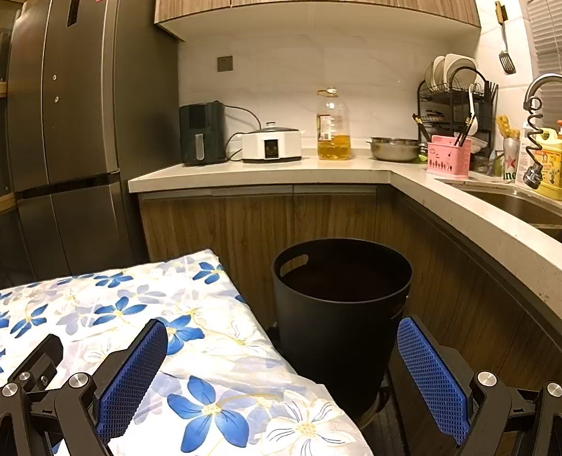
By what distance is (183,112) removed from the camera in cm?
120.5

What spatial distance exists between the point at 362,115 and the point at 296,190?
715 mm

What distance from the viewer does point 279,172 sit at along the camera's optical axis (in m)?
0.943

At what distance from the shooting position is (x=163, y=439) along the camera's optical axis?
216mm

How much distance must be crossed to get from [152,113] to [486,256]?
4.331 ft

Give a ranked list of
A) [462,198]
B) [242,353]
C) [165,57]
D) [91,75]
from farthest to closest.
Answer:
[165,57]
[91,75]
[462,198]
[242,353]

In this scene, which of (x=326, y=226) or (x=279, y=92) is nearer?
(x=326, y=226)

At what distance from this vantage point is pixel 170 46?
1191mm

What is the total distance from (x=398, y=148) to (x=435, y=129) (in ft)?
1.009

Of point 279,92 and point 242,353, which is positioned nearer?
point 242,353

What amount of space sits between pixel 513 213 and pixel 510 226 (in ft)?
1.895

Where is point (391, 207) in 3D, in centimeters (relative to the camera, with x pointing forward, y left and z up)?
(95.8, -39.2, 7.4)

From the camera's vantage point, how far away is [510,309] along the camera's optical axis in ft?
1.011

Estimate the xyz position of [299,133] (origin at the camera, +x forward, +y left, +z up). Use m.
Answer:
(1.207, -0.078, 0.416)

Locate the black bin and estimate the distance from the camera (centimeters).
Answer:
(340, 314), 33.9 centimeters

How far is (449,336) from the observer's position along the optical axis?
496mm

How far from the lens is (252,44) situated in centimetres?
128.8

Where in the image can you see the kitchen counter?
[450, 192]

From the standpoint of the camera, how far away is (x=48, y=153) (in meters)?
0.840
